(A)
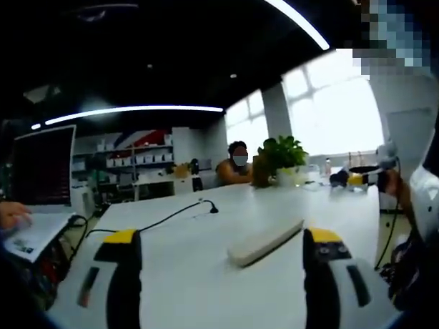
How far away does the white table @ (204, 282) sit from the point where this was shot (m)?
0.21 m
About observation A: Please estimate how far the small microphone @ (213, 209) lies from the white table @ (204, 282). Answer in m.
0.41 m
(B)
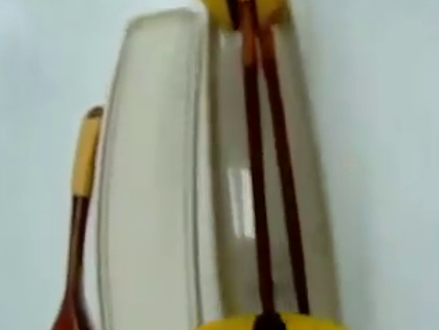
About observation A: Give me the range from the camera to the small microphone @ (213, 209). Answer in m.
0.62 m
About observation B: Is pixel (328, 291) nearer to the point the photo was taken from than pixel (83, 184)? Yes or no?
yes
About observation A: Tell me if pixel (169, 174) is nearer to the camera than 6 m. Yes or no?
yes
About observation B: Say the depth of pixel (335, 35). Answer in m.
0.17 m
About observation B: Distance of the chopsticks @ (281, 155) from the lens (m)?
0.15 m
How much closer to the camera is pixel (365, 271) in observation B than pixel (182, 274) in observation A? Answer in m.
0.10 m
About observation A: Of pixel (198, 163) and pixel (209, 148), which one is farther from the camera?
pixel (209, 148)
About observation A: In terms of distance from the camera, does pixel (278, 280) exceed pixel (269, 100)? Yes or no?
no
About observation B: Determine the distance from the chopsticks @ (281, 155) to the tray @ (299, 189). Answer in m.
0.02 m
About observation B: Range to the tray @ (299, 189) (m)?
0.14 m
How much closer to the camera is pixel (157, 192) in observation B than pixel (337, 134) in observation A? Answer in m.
1.74 m
